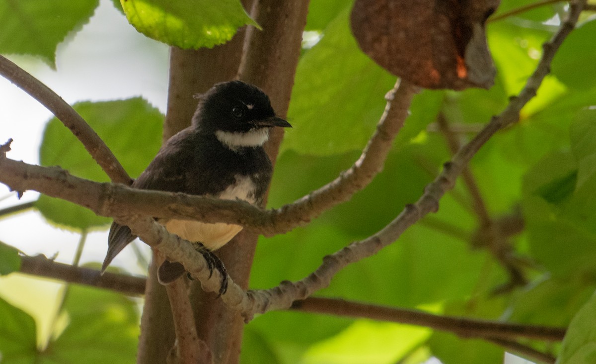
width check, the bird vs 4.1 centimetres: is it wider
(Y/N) Y.
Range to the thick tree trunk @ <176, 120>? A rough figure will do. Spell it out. Fifty-four centimetres.
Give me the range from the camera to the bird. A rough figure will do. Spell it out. Fifty-five centimetres.
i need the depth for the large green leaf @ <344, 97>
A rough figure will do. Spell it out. Fifty-four centimetres.
